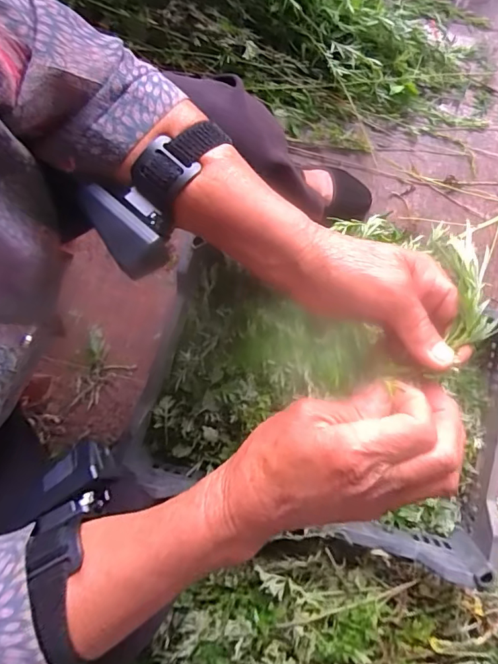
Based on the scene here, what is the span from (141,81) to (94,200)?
0.085 metres

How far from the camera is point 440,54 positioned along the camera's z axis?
2.388 ft

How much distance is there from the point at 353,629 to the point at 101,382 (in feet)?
1.655

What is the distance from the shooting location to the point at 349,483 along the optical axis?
0.864 feet

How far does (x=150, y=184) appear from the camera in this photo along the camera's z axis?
0.304m

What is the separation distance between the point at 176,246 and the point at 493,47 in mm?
711

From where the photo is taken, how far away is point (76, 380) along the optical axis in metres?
0.851

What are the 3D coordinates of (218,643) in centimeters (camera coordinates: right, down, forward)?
(-2.5, 37.1, 72.0)

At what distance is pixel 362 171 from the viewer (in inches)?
31.20

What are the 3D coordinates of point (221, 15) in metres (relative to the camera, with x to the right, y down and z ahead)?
(-0.050, -0.565, 0.736)

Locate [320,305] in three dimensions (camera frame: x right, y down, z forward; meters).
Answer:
(0.047, -0.022, 0.298)

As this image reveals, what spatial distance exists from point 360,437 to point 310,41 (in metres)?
0.731

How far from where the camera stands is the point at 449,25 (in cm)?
75.0

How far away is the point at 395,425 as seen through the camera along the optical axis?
0.261 metres

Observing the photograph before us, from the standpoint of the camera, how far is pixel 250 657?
0.726 meters

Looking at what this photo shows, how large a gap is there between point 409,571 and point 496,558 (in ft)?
0.491

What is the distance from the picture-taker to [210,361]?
28.22 inches

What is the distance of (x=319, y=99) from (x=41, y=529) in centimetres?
72.9
